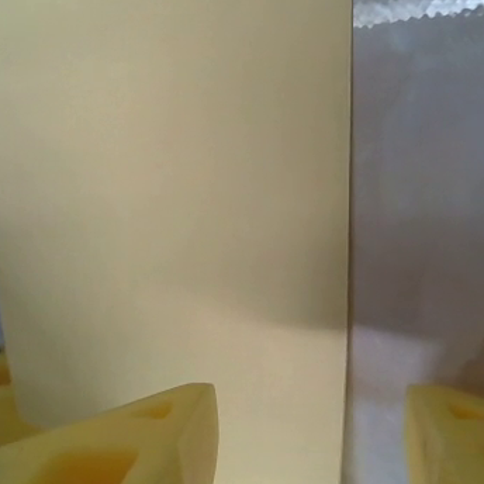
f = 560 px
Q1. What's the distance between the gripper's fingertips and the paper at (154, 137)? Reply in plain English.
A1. From the end effector fingertips to the paper at (154, 137) it is 60mm.

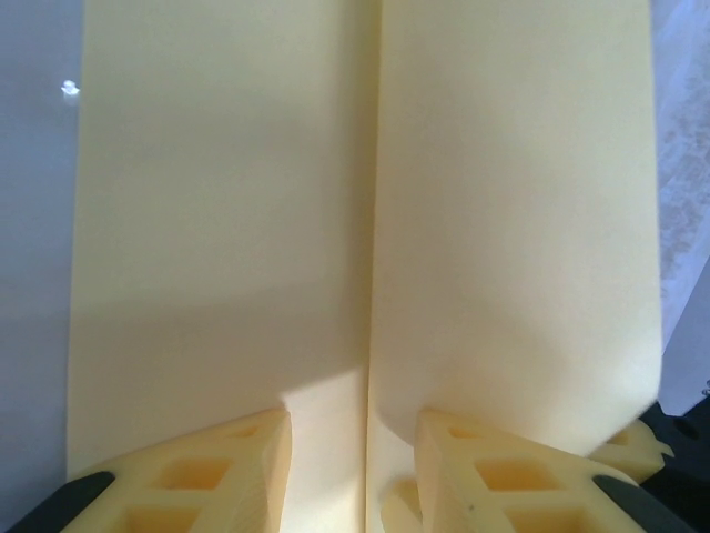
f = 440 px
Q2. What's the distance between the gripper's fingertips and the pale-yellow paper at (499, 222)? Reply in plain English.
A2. From the end effector fingertips to the pale-yellow paper at (499, 222) it is 55mm.

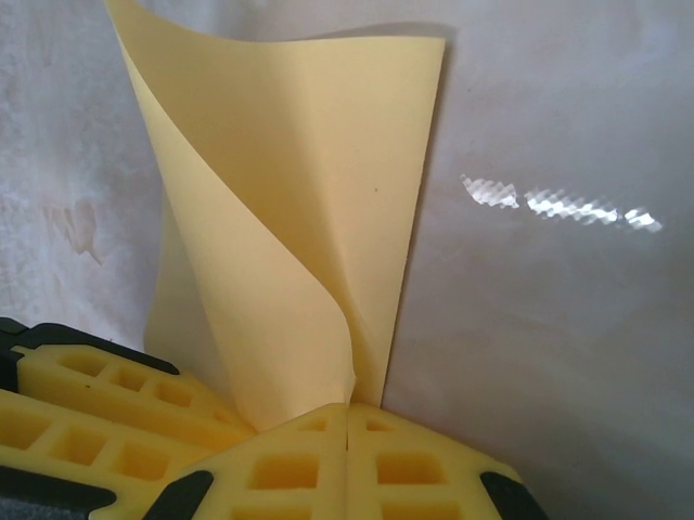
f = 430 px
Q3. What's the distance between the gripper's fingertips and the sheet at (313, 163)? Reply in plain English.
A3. From the end effector fingertips to the sheet at (313, 163) it is 57mm.

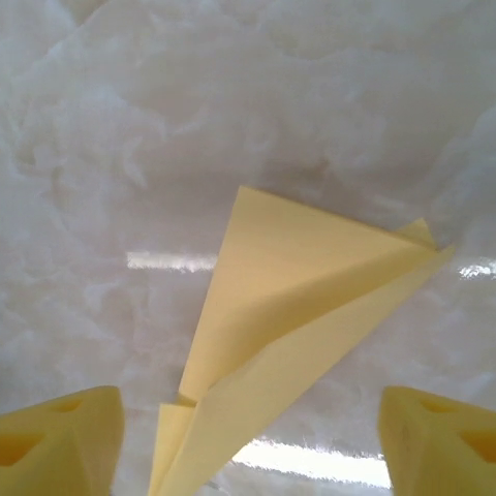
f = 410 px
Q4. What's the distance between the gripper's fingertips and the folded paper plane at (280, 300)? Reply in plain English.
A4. From the end effector fingertips to the folded paper plane at (280, 300) it is 86mm.

